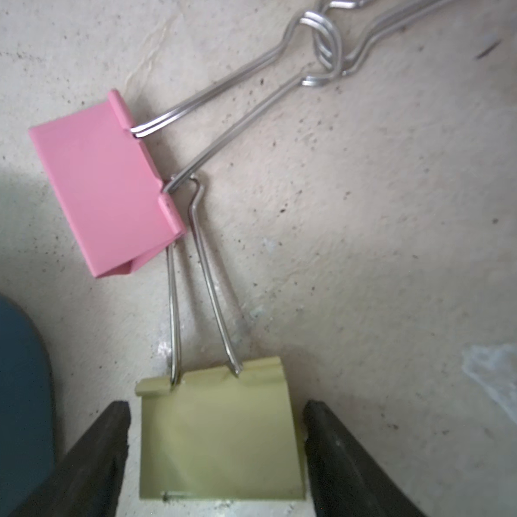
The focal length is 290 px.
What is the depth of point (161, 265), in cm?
11.0
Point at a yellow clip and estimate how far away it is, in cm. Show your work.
Position in the image: (220, 442)
Edge pixels: (141, 434), (298, 428)
Span in the image = √((298 − 141)² + (434 − 428)²) = 157 px
Real span ≈ 5.0 cm
Distance = focal length × real span ÷ span in the image = 290 × 5.0 ÷ 157 = 9.2 cm
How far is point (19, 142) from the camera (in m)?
0.126
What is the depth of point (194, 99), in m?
0.101
